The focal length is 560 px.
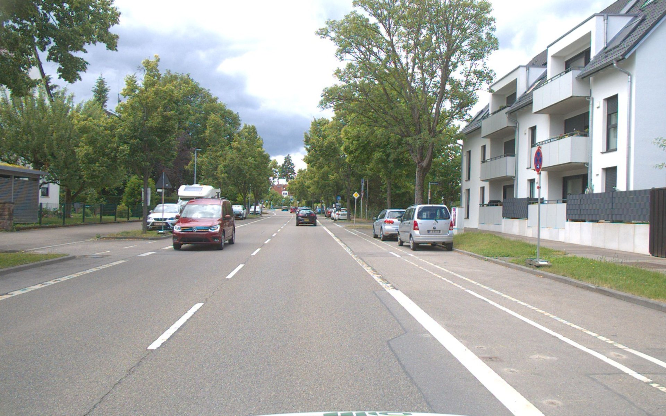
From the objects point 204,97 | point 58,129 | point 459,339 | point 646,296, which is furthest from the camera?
point 204,97

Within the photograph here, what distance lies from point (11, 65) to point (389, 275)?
11305 mm

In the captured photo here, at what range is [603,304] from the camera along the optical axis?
9176 mm

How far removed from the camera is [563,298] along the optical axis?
32.3 ft

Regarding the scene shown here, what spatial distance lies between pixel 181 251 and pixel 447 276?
10.1m

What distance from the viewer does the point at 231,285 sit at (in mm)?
11111

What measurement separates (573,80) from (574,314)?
62.7 feet

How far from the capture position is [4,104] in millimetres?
31677

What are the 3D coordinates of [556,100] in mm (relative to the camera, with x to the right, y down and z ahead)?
(10311, -4690, 26537)

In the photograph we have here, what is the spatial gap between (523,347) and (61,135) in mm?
30417

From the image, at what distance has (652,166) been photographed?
847 inches

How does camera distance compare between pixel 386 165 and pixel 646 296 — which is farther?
pixel 386 165

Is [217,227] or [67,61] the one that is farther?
[217,227]

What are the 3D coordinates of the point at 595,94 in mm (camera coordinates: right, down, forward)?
(11308, -4621, 24612)

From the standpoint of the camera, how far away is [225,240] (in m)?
20.6

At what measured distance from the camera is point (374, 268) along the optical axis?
48.1 feet

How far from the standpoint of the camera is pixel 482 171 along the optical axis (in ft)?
125

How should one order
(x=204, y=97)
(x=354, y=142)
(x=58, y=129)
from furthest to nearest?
(x=204, y=97), (x=354, y=142), (x=58, y=129)

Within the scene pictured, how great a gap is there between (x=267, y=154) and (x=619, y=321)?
66309mm

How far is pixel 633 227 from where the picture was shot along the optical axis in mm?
19355

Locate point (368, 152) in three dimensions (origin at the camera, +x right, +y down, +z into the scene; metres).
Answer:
(2.24, -3.76, 41.88)

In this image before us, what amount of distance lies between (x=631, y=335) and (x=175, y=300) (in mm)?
6725

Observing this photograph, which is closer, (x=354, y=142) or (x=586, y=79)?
(x=586, y=79)
